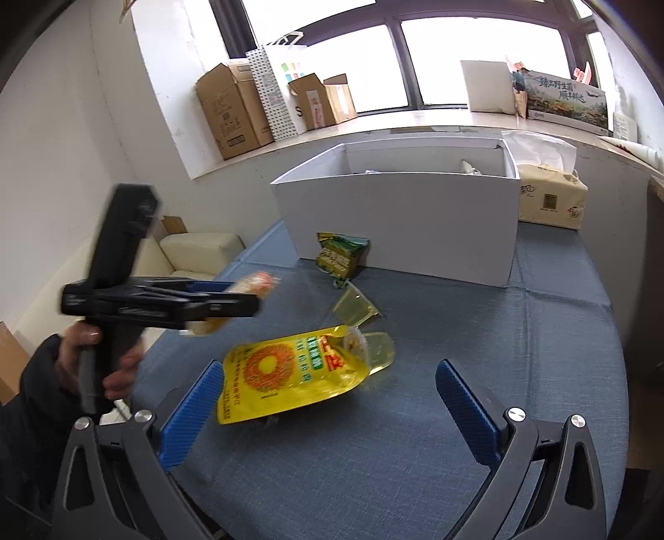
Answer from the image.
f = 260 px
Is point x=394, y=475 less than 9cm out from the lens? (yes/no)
no
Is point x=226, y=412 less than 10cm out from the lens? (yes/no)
no
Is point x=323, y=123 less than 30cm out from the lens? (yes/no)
no
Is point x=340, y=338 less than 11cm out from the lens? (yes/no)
no
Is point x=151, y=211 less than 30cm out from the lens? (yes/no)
yes
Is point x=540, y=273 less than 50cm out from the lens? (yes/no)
yes
